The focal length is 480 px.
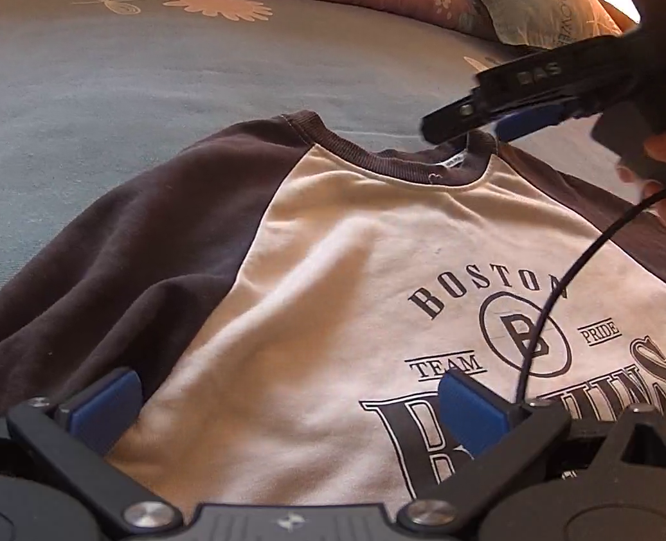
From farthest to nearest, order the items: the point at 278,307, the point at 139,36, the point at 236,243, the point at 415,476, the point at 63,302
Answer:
the point at 139,36 → the point at 236,243 → the point at 278,307 → the point at 415,476 → the point at 63,302

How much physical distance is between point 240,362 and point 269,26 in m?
0.478

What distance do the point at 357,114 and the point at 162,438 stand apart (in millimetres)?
329

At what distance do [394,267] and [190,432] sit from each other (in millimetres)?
151

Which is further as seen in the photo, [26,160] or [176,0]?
[176,0]

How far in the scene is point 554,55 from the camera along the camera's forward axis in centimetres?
19.8

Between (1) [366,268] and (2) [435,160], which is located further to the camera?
(2) [435,160]

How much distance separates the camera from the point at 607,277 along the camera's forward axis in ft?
1.044

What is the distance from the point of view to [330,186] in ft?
0.948

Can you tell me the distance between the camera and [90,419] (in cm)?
10.1

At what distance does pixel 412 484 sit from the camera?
166 millimetres

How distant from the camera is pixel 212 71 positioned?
38.4cm

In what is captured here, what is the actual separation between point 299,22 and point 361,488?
0.577m

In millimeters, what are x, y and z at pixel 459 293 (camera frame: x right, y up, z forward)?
(71, -13, 262)

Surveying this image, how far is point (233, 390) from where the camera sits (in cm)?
16.7

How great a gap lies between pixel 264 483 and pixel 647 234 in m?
0.428

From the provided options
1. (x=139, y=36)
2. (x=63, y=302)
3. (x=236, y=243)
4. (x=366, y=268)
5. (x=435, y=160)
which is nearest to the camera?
(x=63, y=302)

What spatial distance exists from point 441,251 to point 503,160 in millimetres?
150

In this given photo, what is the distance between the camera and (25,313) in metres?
0.146

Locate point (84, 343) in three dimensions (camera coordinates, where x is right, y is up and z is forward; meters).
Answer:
(-0.080, -0.024, 0.139)

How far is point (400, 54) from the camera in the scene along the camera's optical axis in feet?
1.859

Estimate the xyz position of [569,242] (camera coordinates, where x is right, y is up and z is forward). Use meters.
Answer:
(0.182, 0.020, 0.336)

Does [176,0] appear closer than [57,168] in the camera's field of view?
No
